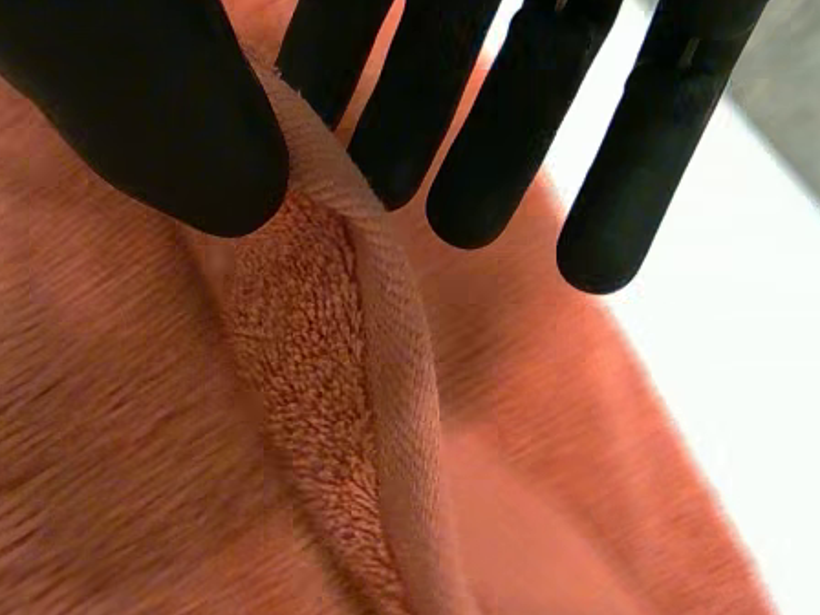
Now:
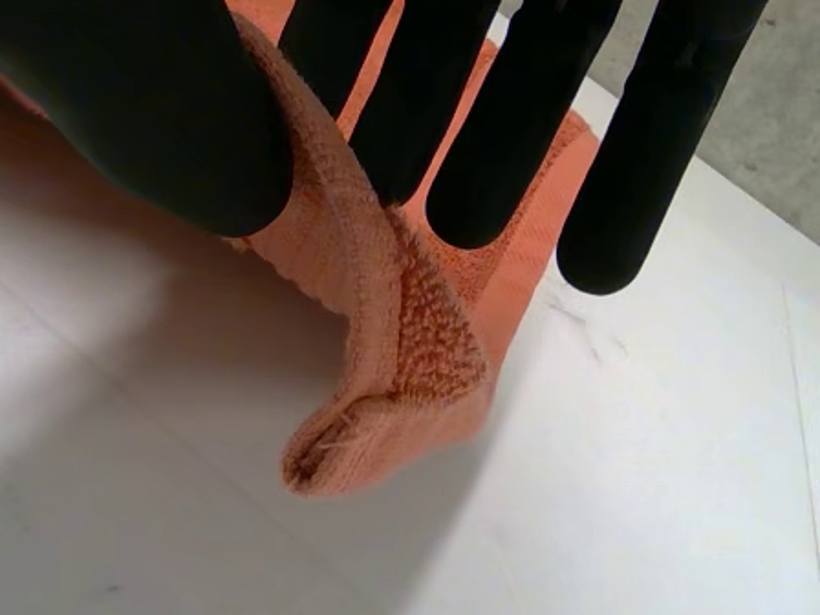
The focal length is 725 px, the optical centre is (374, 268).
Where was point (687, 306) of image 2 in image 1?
out of view
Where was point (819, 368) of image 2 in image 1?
out of view
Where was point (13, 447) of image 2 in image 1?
out of view
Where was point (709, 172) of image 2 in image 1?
out of view
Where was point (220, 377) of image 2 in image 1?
out of view
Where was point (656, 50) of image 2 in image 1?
on the gripper
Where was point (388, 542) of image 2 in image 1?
out of view
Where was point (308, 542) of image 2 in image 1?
out of view
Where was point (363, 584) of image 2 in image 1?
out of view
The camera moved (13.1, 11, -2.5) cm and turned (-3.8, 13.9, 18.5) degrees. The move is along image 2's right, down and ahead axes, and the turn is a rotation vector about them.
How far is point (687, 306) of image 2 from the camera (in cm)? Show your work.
Match in image 1: out of view, so can't triangulate
Estimated depth ≈ 33.6 cm
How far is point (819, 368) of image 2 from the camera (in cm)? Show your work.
Match in image 1: out of view, so can't triangulate
Estimated depth ≈ 36.7 cm
